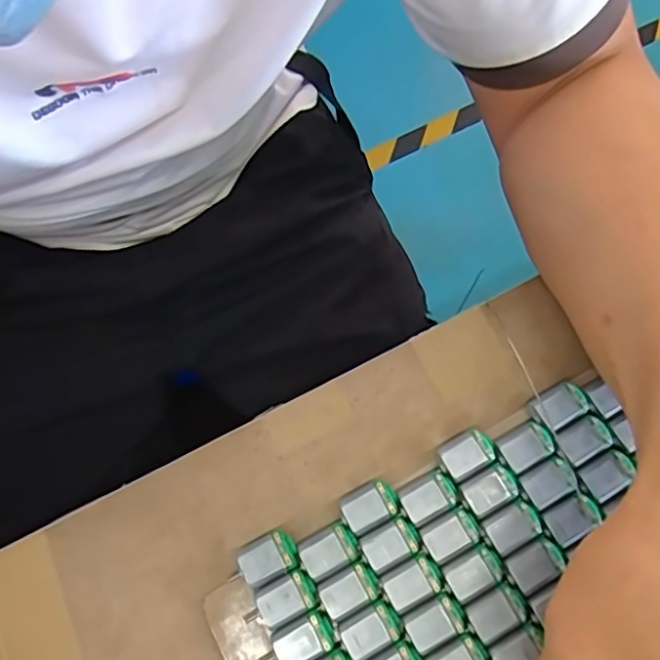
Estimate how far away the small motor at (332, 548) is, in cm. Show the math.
Endpoints: (302, 566), (354, 536)
Physical span ≈ 2.9 cm
Apparent span = √((354 - 302)² + (566 - 536)²) = 60 px
Focal length ≈ 600 px
Distance from the camera = focal length × physical span / apparent span = 600 × 2.9 / 60 = 29.0 cm
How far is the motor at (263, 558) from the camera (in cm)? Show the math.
Endpoints: (240, 573), (294, 543)
Physical span ≈ 3.0 cm
Apparent span = √((294 - 240)² + (573 - 543)²) = 62 px
Distance from the camera = focal length × physical span / apparent span = 600 × 3.0 / 62 = 29.0 cm
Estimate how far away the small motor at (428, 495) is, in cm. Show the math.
Endpoints: (405, 512), (453, 484)
Physical span ≈ 2.7 cm
Apparent span = √((453 - 405)² + (512 - 484)²) = 56 px
Distance from the camera = focal length × physical span / apparent span = 600 × 2.7 / 56 = 28.9 cm
